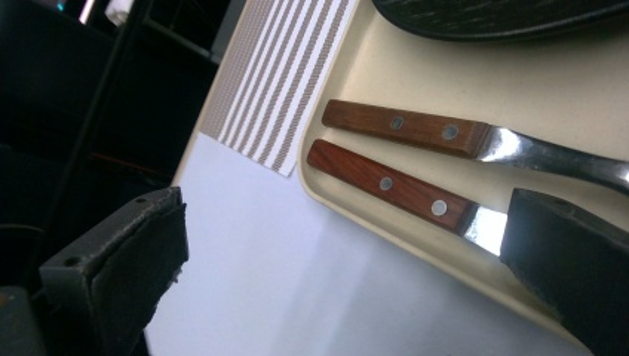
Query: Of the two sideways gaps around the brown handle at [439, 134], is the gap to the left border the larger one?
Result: yes
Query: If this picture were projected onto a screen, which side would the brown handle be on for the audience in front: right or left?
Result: right
